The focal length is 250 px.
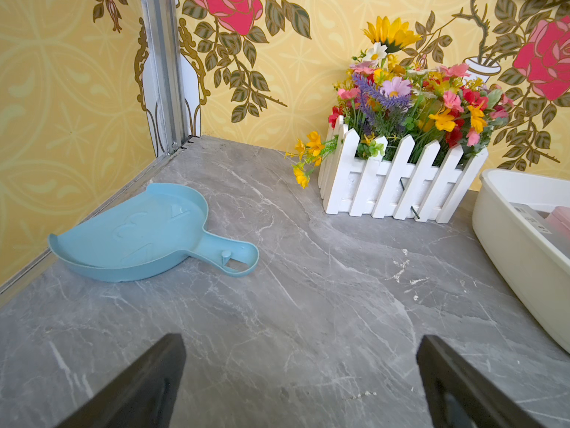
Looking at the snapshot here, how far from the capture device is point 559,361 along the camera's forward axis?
227mm

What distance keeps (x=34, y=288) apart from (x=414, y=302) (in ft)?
1.175

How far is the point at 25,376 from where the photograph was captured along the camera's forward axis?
7.10 inches

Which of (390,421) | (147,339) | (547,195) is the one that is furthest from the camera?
(547,195)

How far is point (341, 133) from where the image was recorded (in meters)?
0.307

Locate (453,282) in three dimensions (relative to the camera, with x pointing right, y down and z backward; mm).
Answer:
(202, 77, -288)

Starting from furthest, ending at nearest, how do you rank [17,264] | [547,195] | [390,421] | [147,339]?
[547,195]
[17,264]
[147,339]
[390,421]

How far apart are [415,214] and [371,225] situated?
0.076 meters

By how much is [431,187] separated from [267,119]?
32.5cm

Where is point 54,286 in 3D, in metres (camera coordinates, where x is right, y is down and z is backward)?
(-0.203, 0.060, -0.232)

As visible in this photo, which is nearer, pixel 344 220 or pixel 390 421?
pixel 390 421

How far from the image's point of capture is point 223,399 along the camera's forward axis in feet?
0.595

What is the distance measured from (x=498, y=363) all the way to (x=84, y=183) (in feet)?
1.677

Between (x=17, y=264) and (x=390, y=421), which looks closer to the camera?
(x=390, y=421)

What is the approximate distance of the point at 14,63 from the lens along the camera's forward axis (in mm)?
246

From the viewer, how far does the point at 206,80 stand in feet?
1.573

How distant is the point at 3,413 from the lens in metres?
0.165

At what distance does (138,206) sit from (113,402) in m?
0.291

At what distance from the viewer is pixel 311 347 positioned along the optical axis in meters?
0.215

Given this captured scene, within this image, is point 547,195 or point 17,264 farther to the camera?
point 547,195

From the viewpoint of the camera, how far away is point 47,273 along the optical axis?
0.787ft

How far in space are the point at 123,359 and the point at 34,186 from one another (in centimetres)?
22.1

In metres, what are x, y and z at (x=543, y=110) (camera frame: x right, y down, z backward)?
(0.471, -0.176, -0.423)
